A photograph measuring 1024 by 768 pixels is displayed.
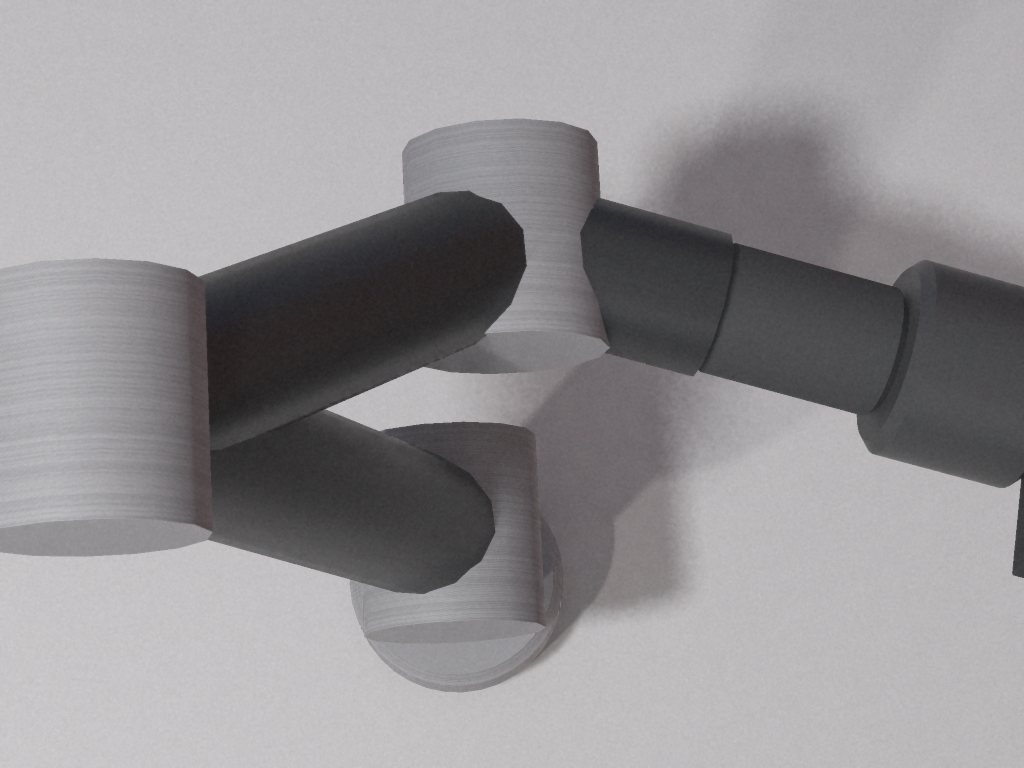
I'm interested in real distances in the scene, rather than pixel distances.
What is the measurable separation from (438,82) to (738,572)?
0.240 metres

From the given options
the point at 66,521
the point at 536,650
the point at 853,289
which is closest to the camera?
the point at 66,521

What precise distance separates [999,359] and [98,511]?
1.067 ft

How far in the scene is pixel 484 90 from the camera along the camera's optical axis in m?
1.216

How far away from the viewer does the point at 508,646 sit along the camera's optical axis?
113.4cm

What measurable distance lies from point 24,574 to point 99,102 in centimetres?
20.0

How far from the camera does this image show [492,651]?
1133 mm

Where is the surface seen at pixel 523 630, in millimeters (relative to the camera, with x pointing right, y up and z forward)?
(4, -87, 1032)

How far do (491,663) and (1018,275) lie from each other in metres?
0.274

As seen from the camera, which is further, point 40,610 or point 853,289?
point 40,610

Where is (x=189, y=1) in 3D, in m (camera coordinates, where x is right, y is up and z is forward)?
(-0.135, 0.161, 1.224)

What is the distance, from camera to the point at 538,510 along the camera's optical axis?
1.032 meters

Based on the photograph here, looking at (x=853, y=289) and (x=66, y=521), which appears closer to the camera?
(x=66, y=521)

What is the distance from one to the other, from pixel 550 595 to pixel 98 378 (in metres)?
0.409

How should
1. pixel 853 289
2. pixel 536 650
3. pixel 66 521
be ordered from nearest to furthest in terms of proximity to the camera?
pixel 66 521 < pixel 853 289 < pixel 536 650

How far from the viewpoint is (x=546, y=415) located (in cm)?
118.8

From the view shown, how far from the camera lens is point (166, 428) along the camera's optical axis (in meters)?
0.764

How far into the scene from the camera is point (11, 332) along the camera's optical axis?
764mm

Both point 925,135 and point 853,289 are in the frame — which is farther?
point 925,135

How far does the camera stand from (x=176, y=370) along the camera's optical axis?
77.0 centimetres

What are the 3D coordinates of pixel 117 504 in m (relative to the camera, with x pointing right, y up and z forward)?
(-0.102, -0.031, 0.751)

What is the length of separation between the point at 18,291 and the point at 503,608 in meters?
0.287

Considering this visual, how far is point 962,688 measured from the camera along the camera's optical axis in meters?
1.165
